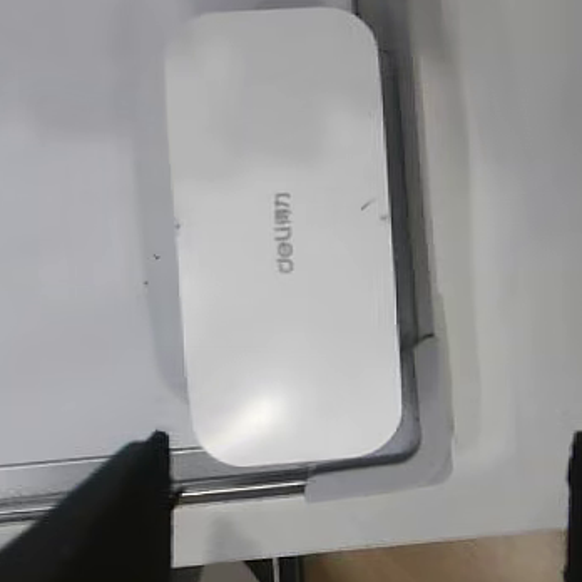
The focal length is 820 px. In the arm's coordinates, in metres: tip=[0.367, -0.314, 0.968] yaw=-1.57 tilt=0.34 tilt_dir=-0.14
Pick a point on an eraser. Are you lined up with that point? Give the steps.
Eraser: pixel (280, 236)
Going straight down, the gripper lands at: (338, 373)
Offset right in the image ≈ -0.017 m
Offset up in the image ≈ 0.040 m
Image right, in the arm's axes = (cos(yaw), sin(yaw)) = (cos(-1.57), sin(-1.57)) = (0.001, -1.000)
Image up, in the arm's axes = (-sin(yaw), cos(yaw)) = (1.000, 0.001)
Move = offset right · image right + offset up · image up = -0.017 · (0.001, -1.000) + 0.040 · (1.000, 0.001) = (0.040, 0.017) m
Target = tip + move = (0.367, -0.314) + (0.040, 0.017) = (0.407, -0.297) m
Distance to move = √(0.040² + 0.017²) = 0.043 m
Lined up (within 0.02 m)? 0.043 ≥ 0.02, so no
